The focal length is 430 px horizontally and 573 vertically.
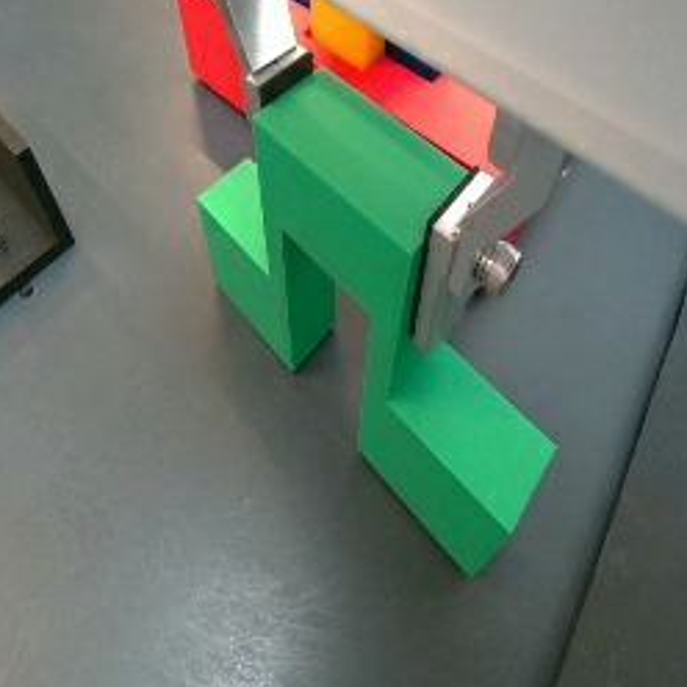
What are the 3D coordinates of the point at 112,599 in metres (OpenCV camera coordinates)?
(-0.089, 0.074, 0.164)

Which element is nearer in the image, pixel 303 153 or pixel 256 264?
pixel 303 153

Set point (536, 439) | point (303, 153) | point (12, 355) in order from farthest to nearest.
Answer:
point (12, 355) > point (536, 439) > point (303, 153)

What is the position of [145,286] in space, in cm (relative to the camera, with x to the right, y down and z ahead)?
(-10.5, -2.3, 22.5)

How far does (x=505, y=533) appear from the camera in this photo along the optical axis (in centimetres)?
13.8

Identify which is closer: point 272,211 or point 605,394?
point 272,211

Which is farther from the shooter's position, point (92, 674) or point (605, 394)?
point (605, 394)

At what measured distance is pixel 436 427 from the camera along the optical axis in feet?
0.497

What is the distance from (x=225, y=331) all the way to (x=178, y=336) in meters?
0.023

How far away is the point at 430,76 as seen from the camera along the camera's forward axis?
8.63 inches

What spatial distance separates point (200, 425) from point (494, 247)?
142mm

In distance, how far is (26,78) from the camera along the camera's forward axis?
0.955 ft

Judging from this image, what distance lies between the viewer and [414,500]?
0.176 metres

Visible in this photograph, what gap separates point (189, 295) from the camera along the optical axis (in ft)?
0.735

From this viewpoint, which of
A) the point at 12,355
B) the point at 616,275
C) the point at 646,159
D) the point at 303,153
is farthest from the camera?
the point at 616,275

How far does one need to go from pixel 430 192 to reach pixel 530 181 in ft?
0.106

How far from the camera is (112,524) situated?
0.573 ft

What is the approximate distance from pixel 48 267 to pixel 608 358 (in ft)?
0.974

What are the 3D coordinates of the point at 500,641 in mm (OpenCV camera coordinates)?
(60, 86, 167)

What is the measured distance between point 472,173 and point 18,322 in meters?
0.221

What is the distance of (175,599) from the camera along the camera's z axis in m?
0.165

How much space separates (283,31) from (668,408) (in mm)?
200

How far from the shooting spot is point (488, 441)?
5.90 inches
